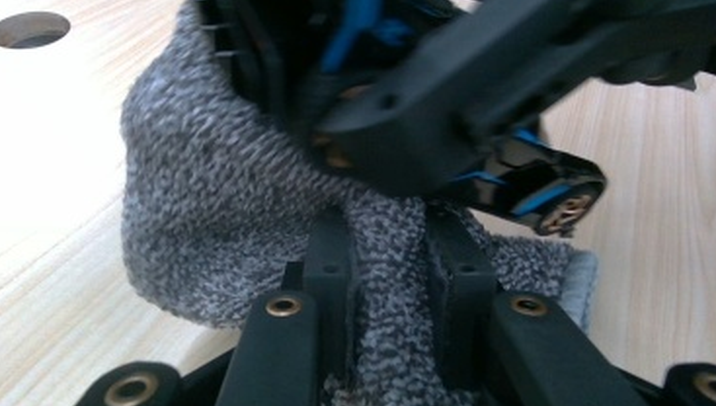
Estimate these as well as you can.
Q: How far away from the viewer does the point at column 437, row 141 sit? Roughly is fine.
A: Approximately 7 centimeters
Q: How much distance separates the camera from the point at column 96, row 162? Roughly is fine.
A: Approximately 22 centimeters
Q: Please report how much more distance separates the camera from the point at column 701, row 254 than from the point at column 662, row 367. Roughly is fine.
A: Approximately 4 centimeters
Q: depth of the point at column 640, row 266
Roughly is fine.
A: Approximately 22 centimeters
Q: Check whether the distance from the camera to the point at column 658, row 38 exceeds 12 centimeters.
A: No
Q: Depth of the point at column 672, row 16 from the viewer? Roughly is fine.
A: Approximately 6 centimeters
